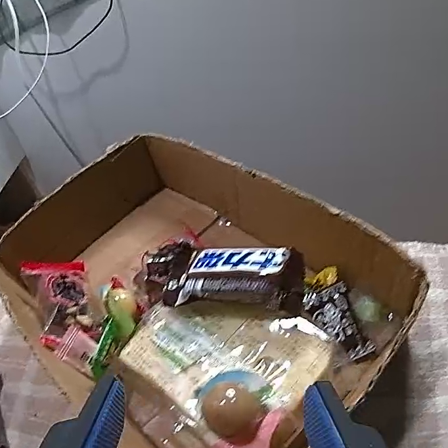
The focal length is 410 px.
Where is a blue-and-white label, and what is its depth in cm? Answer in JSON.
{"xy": [261, 263], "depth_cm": 21.3}
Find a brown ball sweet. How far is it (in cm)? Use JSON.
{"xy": [232, 410], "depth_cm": 17.4}
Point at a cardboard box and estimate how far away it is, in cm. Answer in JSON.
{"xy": [151, 188], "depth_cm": 35.8}
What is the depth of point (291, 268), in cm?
21.1
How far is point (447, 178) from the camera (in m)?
0.634
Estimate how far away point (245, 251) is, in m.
0.222
